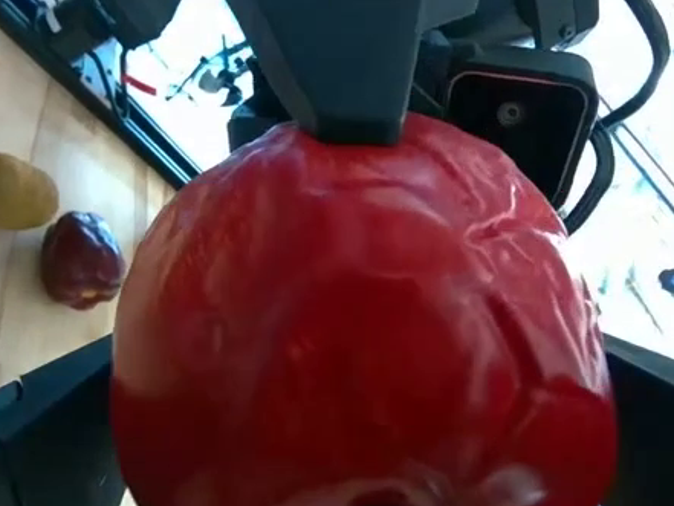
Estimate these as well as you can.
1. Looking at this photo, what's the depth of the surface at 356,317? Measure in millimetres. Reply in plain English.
Maybe 61 mm.
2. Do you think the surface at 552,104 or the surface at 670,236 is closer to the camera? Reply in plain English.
Going with the surface at 552,104.
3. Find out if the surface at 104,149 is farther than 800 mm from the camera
no
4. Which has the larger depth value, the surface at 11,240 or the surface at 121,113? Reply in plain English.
The surface at 121,113, I'd say.
